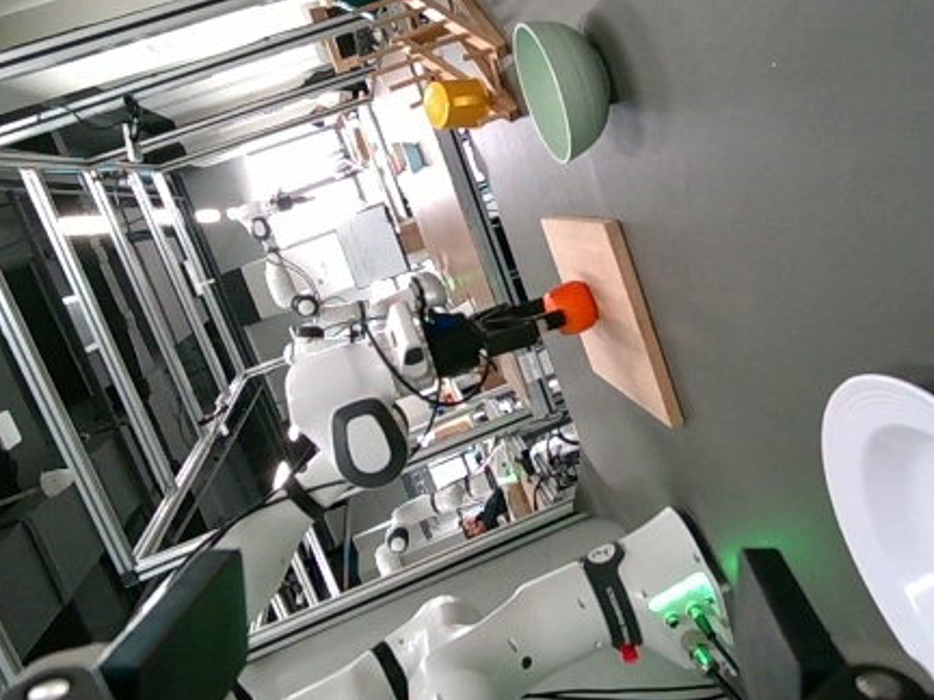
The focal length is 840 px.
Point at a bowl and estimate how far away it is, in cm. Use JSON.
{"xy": [558, 68], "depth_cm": 71.2}
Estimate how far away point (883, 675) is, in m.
0.106
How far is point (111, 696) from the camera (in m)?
0.108
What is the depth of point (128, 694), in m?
0.113
